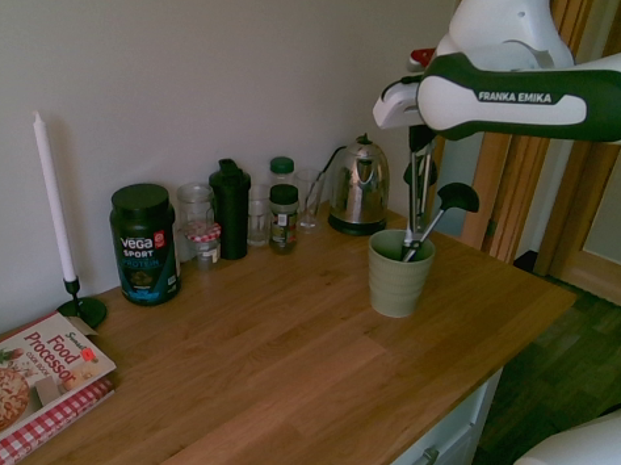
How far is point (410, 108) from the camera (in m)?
0.77
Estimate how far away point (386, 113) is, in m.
0.77
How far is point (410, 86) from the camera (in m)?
0.74
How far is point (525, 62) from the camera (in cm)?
58.2
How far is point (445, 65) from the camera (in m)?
0.59
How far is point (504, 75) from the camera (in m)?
0.53
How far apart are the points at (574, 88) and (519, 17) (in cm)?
17.7
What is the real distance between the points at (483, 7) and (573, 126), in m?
0.22
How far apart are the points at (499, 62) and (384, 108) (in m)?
0.21
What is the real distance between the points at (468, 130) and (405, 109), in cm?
20.4
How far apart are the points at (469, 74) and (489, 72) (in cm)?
1.9
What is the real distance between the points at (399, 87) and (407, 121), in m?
0.07
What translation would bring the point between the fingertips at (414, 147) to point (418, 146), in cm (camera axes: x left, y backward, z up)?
0.2, 2.4, -0.2
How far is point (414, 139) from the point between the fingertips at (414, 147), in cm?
3.7
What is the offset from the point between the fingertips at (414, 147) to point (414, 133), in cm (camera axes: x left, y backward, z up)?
1.4, 4.2, 1.7
